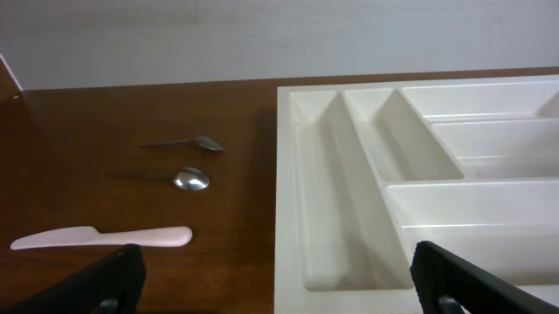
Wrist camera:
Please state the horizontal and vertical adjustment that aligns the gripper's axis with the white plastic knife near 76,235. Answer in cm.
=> Move the gripper 20.2 cm left and 12.1 cm down.
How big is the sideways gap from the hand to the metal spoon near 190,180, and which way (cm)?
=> Best guess: 10.3 cm left.
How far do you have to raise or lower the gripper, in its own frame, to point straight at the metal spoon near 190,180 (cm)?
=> The gripper's vertical error to the metal spoon near 190,180, expressed in its own frame, is 9.5 cm down.
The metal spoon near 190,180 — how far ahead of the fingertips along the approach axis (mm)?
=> Looks like 211 mm.
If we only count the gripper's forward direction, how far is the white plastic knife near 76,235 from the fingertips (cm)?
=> Roughly 14.5 cm ahead of the tips.
